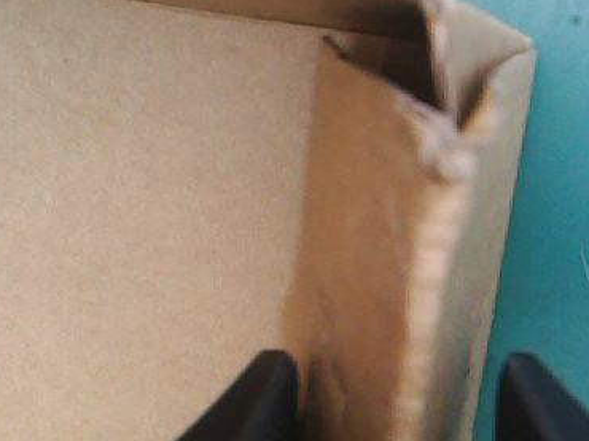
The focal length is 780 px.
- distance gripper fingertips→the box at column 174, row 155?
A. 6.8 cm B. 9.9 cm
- B
